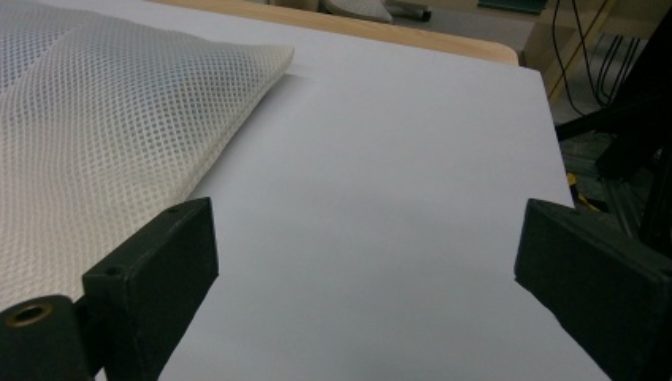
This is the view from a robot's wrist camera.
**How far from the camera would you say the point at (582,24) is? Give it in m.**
1.114 m.

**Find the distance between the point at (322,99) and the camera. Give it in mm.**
271 mm.

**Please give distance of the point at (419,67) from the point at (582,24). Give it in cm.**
116.3 cm.

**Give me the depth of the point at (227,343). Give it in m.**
0.142 m.

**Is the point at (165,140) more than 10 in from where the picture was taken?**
No.

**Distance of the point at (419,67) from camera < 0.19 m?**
No.

